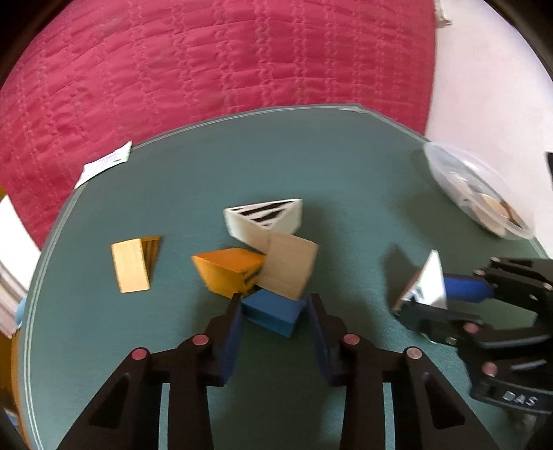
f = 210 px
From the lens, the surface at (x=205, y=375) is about 2.5 in away.
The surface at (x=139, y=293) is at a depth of 5.6 in.
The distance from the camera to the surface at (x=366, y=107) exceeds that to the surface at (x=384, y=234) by 12.5 in.
